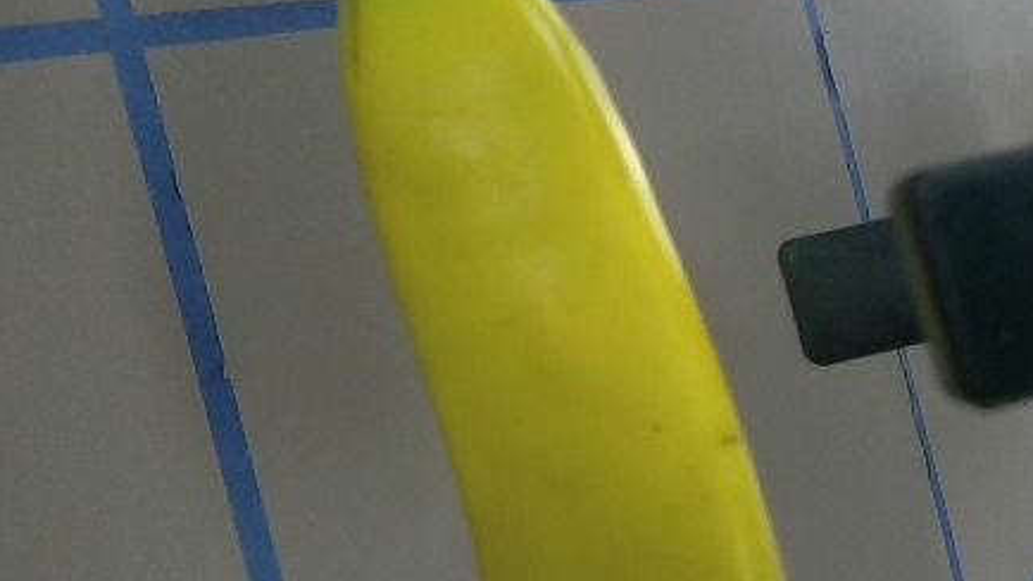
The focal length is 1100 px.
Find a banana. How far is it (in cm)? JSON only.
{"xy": [622, 534], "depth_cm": 11.6}
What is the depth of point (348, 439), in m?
0.331
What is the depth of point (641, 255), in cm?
12.8
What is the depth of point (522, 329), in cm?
12.3
